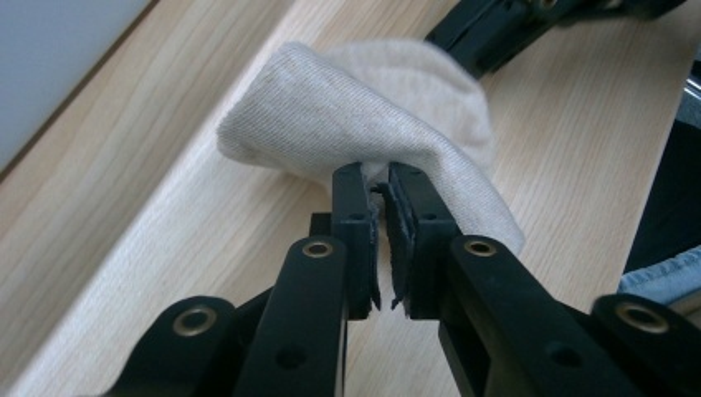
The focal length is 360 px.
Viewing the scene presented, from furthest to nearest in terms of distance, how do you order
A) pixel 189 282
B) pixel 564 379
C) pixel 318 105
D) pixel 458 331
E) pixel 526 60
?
pixel 526 60, pixel 189 282, pixel 318 105, pixel 458 331, pixel 564 379

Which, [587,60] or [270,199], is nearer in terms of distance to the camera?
[270,199]

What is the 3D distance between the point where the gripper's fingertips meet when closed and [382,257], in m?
0.02

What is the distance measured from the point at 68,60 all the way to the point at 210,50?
0.155 feet

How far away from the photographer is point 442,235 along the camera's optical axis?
7.8 cm

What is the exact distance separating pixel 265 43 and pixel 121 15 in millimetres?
52

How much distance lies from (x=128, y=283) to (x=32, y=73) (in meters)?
0.07

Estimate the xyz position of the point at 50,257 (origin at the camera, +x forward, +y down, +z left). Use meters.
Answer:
(0.120, 0.020, 0.101)

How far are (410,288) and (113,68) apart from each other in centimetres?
13.7

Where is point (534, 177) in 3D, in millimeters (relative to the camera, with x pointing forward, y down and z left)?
(151, -9, -78)

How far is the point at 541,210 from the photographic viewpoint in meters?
0.15

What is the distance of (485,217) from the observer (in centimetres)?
10.4

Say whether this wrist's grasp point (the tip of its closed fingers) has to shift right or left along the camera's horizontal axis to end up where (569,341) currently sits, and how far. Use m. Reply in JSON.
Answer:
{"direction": "right", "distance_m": 0.022}

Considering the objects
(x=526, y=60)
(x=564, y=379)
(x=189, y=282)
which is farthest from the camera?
(x=526, y=60)

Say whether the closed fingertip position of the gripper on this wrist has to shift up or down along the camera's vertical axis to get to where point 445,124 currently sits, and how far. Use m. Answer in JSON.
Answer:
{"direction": "up", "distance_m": 0.027}

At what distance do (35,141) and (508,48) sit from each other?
170 mm

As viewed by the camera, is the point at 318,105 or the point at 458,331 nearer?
the point at 458,331

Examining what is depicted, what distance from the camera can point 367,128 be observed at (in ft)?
0.33

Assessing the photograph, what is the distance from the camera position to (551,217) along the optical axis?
5.83 inches

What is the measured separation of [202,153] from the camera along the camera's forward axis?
0.13 metres

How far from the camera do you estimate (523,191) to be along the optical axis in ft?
0.49

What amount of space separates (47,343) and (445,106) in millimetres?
152

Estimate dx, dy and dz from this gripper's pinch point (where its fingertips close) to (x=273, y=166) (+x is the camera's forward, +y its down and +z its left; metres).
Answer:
(0.003, -0.012, 0.034)

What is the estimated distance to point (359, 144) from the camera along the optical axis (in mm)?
102

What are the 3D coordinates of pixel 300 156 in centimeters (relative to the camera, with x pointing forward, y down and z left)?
(10.6, -1.2, 1.5)

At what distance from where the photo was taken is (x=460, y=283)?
68 mm

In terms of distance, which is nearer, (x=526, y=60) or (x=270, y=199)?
(x=270, y=199)
